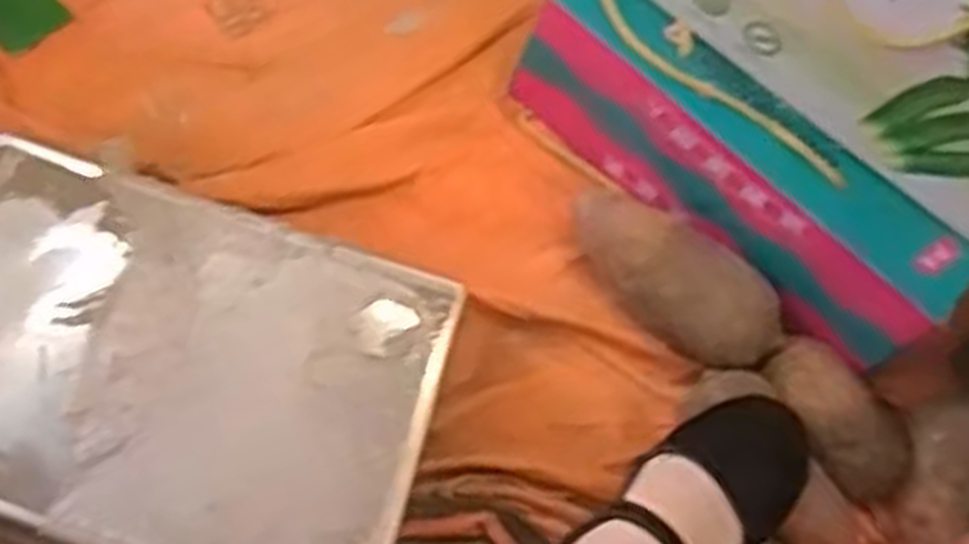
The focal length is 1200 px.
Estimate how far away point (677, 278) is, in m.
0.83
